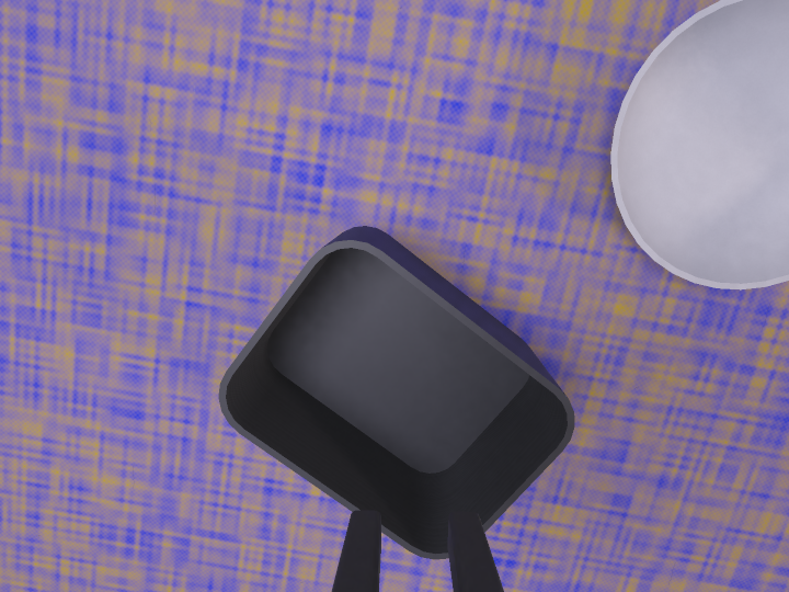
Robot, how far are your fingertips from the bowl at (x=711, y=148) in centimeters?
24.1 cm
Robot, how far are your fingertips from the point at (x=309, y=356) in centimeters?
16.3 cm
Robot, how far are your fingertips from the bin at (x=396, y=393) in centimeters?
15.4 cm
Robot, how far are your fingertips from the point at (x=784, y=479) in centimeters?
28.4 cm
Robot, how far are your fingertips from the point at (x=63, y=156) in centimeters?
26.5 cm
